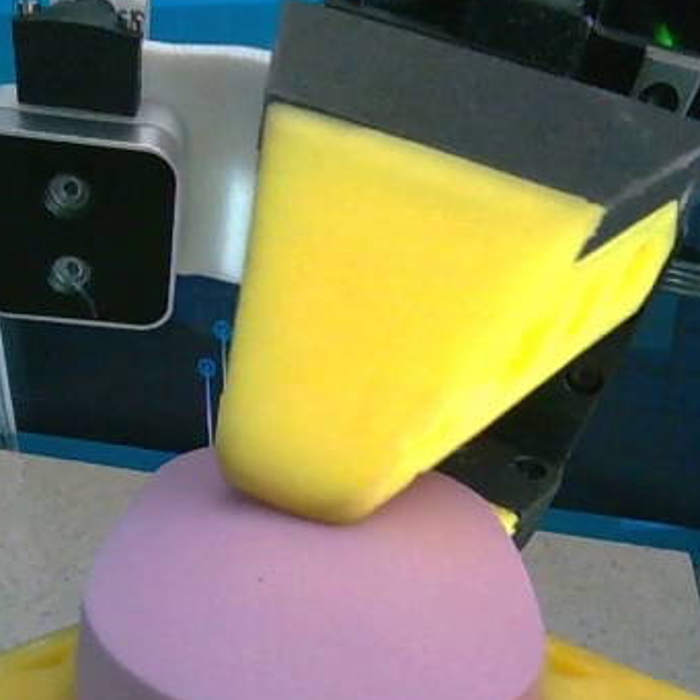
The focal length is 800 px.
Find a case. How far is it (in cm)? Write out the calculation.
Location: (313, 653)
Opposite edges: (76, 662), (545, 662)
Size in pixels = 545 - 76 = 469 px
Physical size: about 3.7 cm
Distance from the camera = focal length * physical size / size in pixels = 800 * 3.7 / 469 = 6.3 cm
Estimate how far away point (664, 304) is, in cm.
60.7
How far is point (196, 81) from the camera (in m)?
0.156
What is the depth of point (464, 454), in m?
0.148
